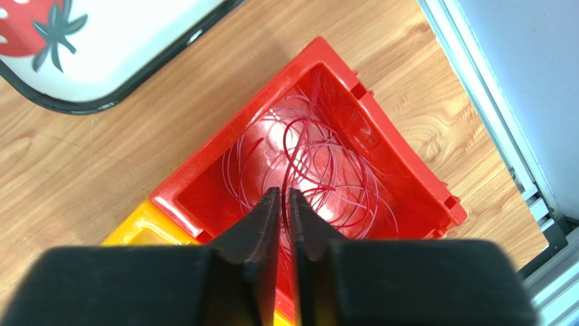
Q: Tell me by how much pixel (x=163, y=111) is farther from the camera than pixel (x=301, y=60). I need it in metres. Just the number.
A: 0.066
Q: From where this photo was taken, how far away is pixel (x=486, y=230) (metres)? Just the number.
A: 0.276
Q: From where this photo was taken, how far away is pixel (x=525, y=119) (metres)? Just the number.
A: 0.305
Q: So is pixel (x=355, y=98) further from the camera than 0.4 meters, would you say?
A: No.
Q: Give me the range from the camera to pixel (x=145, y=222). I need it in metres. Just the number.
A: 0.147
Q: How far into the scene is pixel (x=130, y=293), counting from the camera (metres)? Just the number.
A: 0.031
Q: how far is pixel (x=301, y=60) from pixel (x=163, y=111) in real life
I need it in metres. Just the number.
A: 0.118
